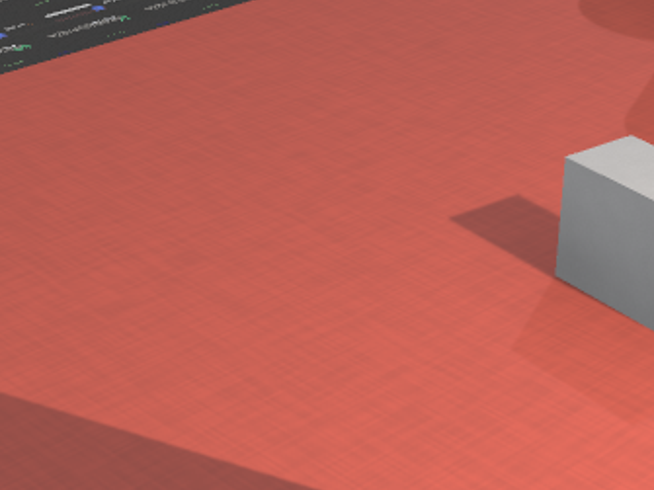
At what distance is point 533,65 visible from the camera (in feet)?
2.51

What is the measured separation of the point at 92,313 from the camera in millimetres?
567

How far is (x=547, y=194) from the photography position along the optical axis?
651mm

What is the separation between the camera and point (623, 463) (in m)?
0.50

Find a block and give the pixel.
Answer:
(649, 233)
